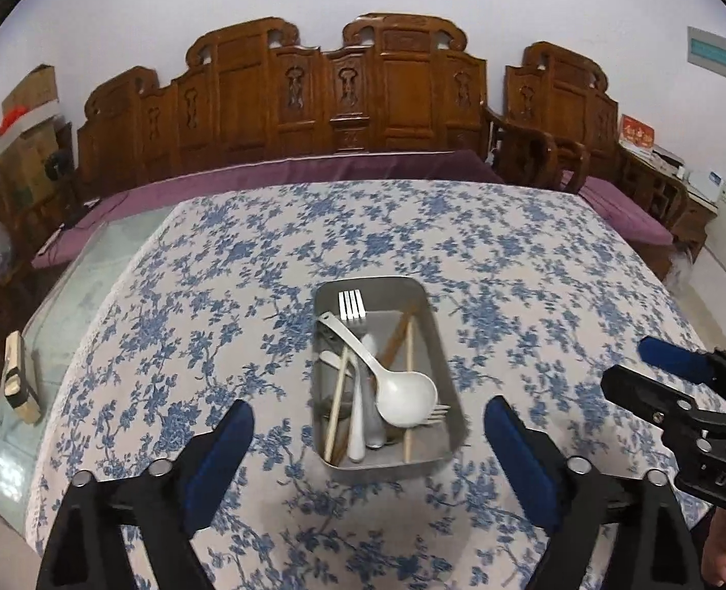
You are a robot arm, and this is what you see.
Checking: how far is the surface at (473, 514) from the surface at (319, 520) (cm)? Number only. 13
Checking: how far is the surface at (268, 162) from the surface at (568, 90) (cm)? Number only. 144
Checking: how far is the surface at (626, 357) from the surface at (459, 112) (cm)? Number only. 120
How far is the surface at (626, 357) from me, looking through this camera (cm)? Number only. 32
